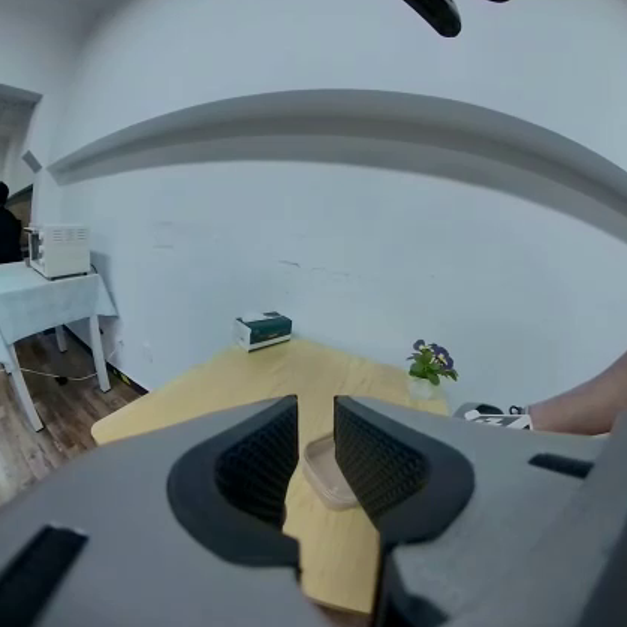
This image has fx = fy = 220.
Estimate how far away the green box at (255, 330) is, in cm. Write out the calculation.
Physical size ~ 16.6 cm
Opposite edges: (236, 335), (290, 324)
Size in the image = sqrt((290 - 236)**2 + (335 - 324)**2) = 55 px
Distance from the camera = focal length * physical size / size in the image = 220 * 16.6 / 55 = 66.4 cm
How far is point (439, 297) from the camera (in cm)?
61.4
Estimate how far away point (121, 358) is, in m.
1.142
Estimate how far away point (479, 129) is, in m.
0.457
